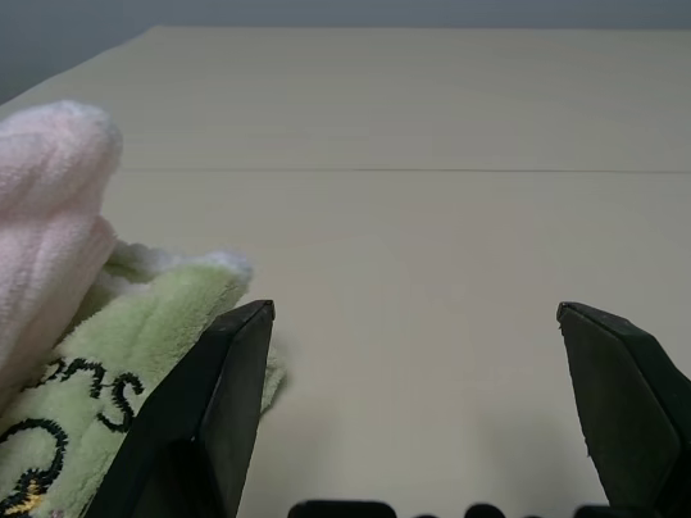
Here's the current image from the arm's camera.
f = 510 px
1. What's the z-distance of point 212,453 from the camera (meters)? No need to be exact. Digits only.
0.08
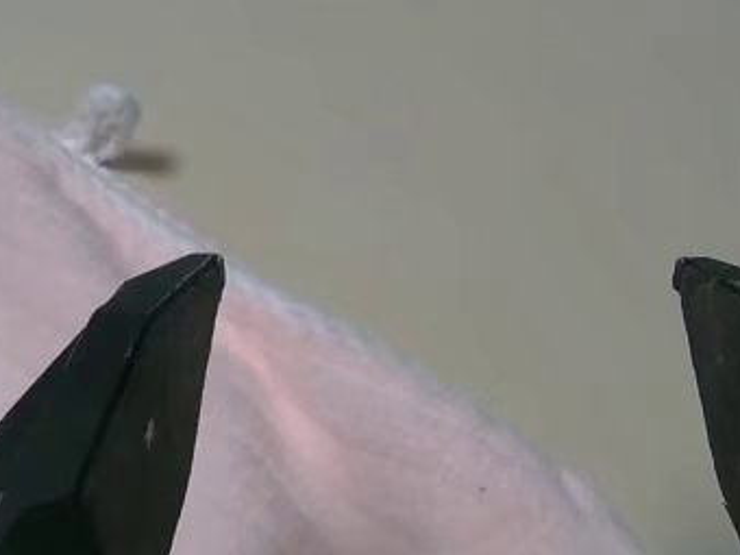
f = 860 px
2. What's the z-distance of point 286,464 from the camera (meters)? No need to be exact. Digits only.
0.21
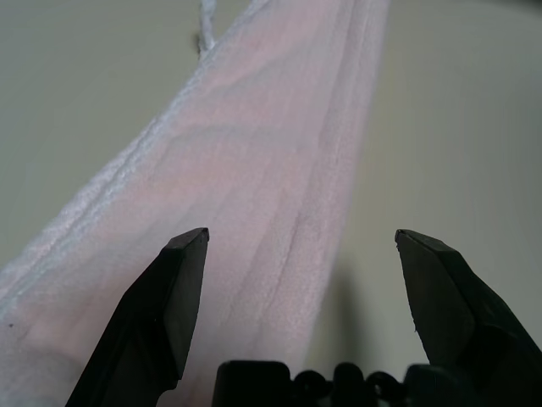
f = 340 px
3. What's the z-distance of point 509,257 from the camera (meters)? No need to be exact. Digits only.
0.17
